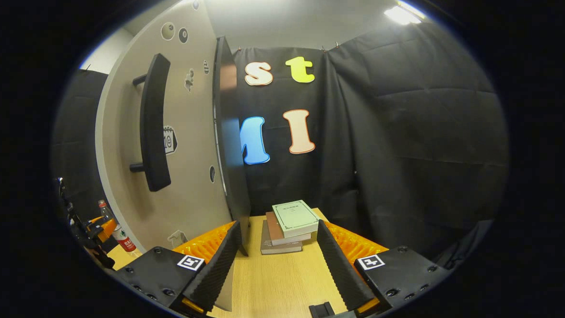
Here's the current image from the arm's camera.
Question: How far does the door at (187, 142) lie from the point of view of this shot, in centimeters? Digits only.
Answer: 22.9

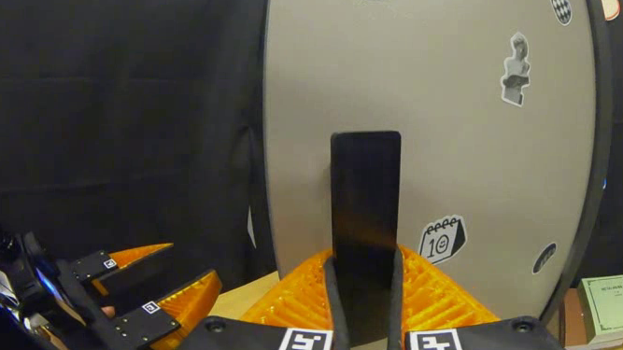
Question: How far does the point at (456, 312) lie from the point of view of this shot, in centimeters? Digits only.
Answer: 8.3

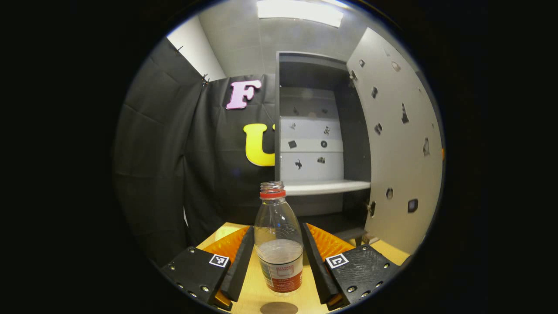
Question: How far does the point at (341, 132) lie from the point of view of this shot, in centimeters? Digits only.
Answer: 69.3

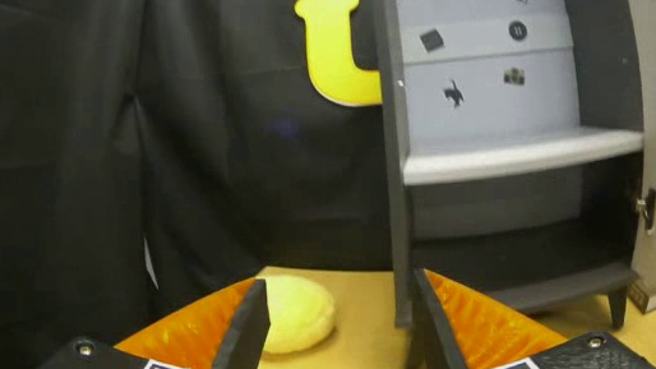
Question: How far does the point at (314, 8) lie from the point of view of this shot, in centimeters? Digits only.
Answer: 87.6

